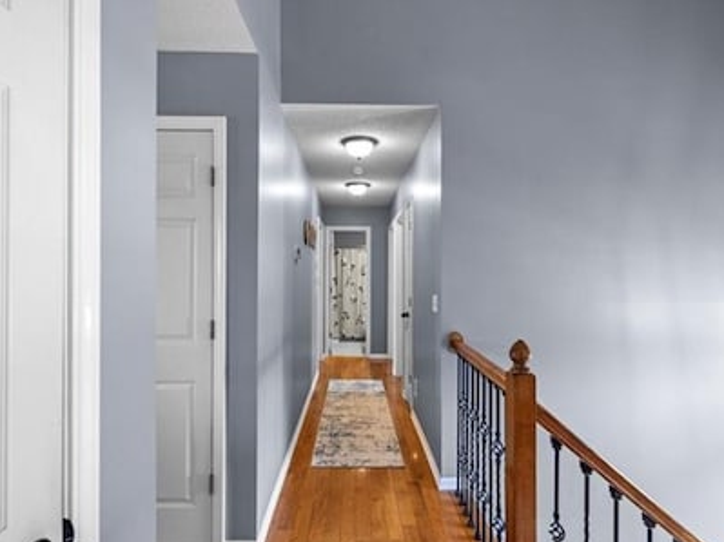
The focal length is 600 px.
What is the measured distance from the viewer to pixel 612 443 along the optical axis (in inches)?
147

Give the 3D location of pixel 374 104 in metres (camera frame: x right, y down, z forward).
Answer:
(0.08, -1.05, 3.75)

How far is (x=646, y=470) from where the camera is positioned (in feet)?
12.3

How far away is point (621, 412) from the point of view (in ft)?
12.3

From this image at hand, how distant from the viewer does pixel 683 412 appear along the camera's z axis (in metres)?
3.77

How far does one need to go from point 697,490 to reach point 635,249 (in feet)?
5.14

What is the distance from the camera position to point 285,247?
406 cm

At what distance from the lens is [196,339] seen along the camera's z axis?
109 inches

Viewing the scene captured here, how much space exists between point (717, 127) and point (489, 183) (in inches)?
58.8

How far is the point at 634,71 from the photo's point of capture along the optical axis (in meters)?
3.77

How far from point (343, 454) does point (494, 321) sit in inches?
58.2

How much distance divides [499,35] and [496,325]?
1827mm

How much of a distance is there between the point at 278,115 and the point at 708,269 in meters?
2.85

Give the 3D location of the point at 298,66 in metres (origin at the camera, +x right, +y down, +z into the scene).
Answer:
(-0.40, -1.28, 3.71)

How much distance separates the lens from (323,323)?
9.04m

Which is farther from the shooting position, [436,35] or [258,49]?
[436,35]

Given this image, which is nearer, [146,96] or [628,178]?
[146,96]

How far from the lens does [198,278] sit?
9.07 feet

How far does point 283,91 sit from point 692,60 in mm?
2578

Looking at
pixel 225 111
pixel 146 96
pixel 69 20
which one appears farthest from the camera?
pixel 225 111

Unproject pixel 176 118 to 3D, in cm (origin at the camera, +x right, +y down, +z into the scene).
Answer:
(-85, -70, 273)

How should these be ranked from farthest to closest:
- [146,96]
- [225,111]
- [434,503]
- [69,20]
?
[434,503] > [225,111] > [146,96] > [69,20]

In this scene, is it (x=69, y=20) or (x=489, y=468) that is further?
(x=489, y=468)
